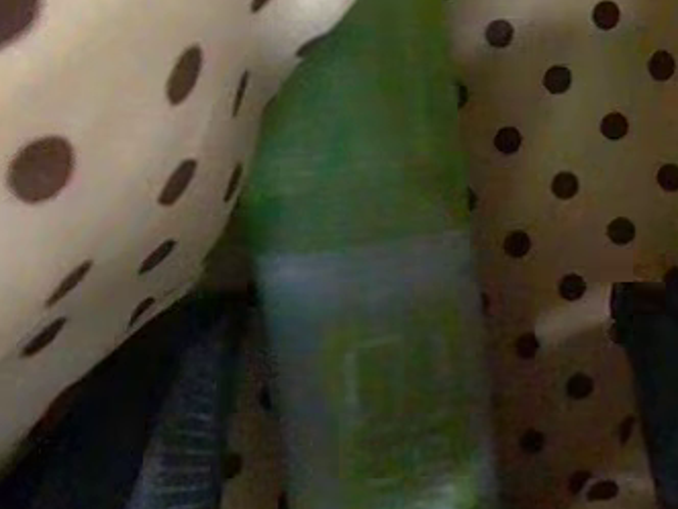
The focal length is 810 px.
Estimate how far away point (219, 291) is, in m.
0.097
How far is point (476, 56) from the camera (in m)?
0.102
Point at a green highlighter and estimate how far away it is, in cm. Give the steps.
Location: (356, 197)
Opposite edges: (272, 344), (481, 320)
Span in the image = √((481 - 272)² + (344 - 320)²) = 210 px
True span ≈ 2.4 cm
Distance = focal length · true span / span in the image = 810 · 2.4 / 210 = 9.3 cm
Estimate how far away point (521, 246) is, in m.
0.105
